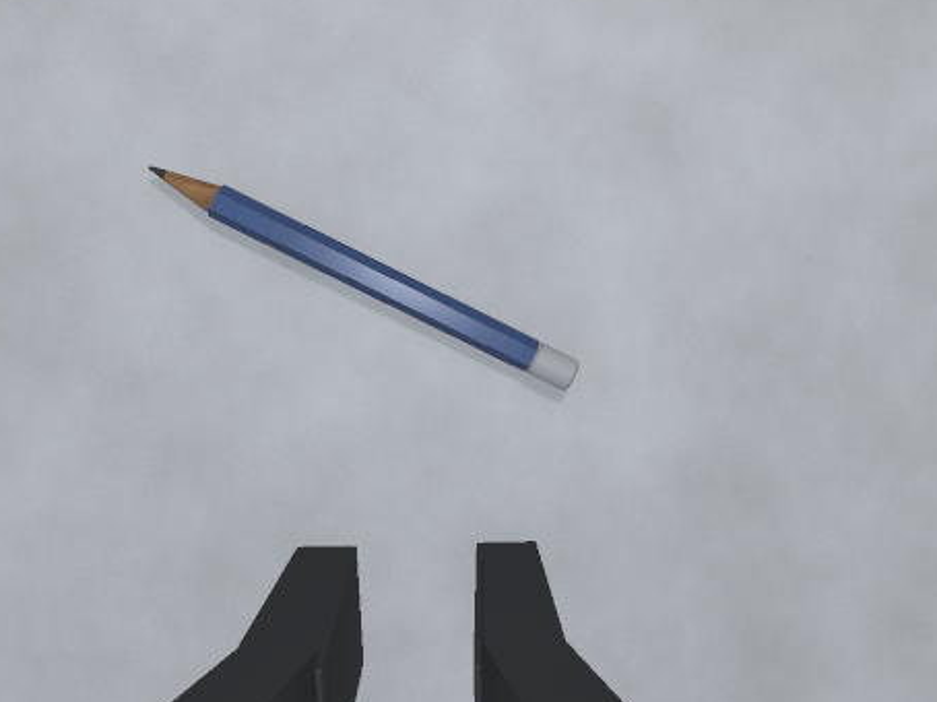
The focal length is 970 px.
What move in the plane normal to the approach direction makes the tool tip face the pencil head-on, in metres?
Answer:
Left 0.023 meters, up 0.008 meters.
Which way to the point at (822, 663) from the tool tip, left or right?
Answer:
Right.
What's the fingertip-to-target distance if the target is the point at (651, 96), in metres?
Answer:
Approx. 0.203 meters.
remaining gripper advance to the pencil, in metres?
Answer:
Approx. 0.166 meters.
I'm the arm. In my wrist camera, how far is the point at (822, 663) above or below where I'm pointing, in metres?
Answer:
Down 0.118 meters.
Along the gripper's pointing direction, how far is the fingertip plane from the point at (822, 663), in metres?
Answer:
Approx. 0.164 meters.
